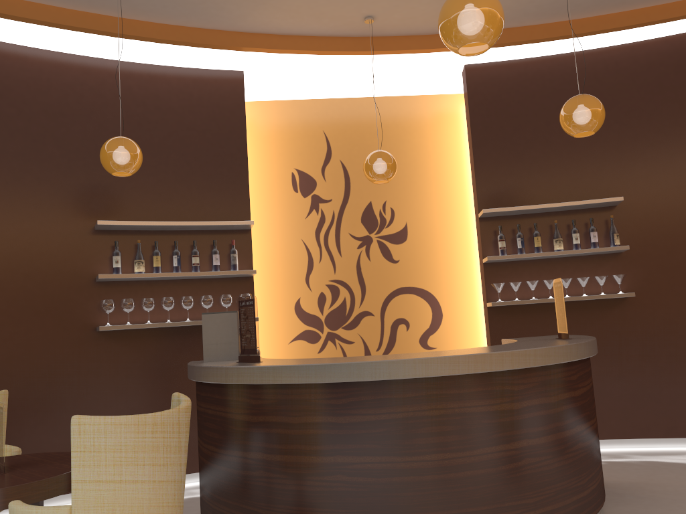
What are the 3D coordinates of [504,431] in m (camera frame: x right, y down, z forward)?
(0.85, 0.92, 3.13)

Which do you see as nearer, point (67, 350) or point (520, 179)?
point (67, 350)

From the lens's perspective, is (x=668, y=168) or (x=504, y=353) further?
(x=668, y=168)

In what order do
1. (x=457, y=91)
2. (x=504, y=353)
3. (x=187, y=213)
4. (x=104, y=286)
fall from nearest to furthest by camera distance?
(x=504, y=353)
(x=104, y=286)
(x=187, y=213)
(x=457, y=91)

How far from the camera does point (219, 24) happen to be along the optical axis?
525 centimetres

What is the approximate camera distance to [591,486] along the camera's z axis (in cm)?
349

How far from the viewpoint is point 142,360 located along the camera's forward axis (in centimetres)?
512

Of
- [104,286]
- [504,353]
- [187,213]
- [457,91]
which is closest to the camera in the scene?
[504,353]

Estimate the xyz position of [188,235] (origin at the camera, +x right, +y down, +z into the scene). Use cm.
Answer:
(-141, -19, 541)

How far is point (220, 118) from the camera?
563 cm

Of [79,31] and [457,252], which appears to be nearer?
[79,31]

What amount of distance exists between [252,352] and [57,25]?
3237 millimetres

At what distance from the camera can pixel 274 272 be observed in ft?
20.8

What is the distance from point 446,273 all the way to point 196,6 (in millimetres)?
3593

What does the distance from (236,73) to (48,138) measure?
1793 mm

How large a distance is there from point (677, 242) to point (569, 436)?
2943mm

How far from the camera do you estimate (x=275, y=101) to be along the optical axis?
21.5 ft

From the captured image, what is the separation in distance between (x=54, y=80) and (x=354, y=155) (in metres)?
3.00

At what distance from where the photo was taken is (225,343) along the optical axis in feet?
13.5

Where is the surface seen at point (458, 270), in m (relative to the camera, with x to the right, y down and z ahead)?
(1.26, 0.14, 6.47)

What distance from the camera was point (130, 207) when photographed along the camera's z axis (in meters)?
5.25

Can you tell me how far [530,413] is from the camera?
321cm

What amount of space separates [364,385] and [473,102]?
3.76 m
